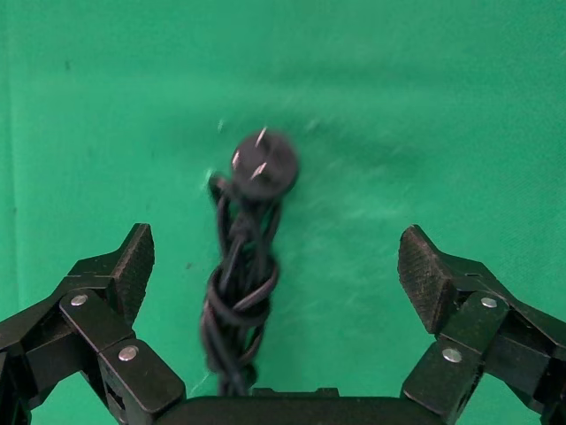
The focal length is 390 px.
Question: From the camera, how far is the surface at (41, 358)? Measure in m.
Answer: 0.091 m

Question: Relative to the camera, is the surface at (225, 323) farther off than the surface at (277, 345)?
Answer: no

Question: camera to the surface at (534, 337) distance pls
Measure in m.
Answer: 0.105 m

